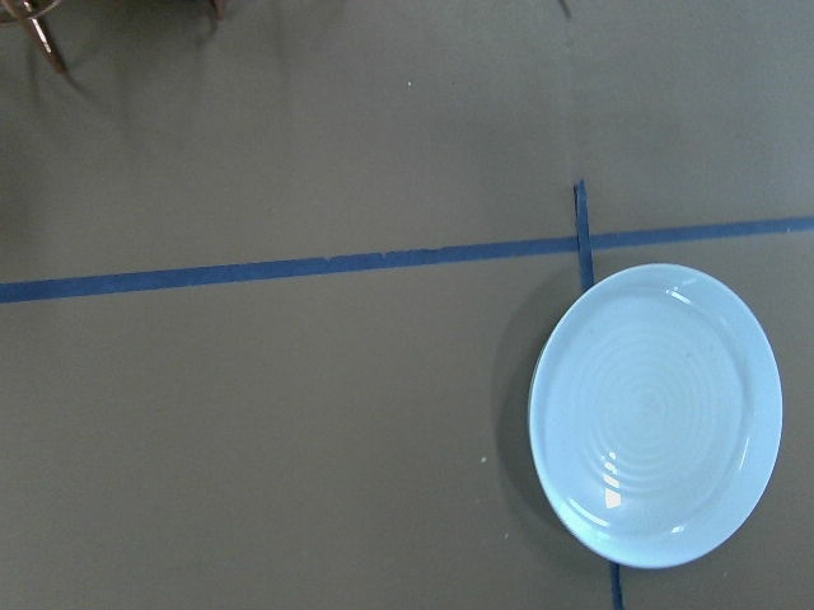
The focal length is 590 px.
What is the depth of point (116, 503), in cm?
30.8
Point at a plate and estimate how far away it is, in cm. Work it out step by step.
Pixel: (656, 399)
Edges: (655, 264), (655, 567)
Apparent size = 567 - 264 = 303 px
Actual size ≈ 19.2 cm
Depth = focal length · actual size / apparent size = 590 · 19.2 / 303 = 37.4 cm
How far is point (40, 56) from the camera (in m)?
0.305
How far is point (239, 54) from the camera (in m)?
0.331
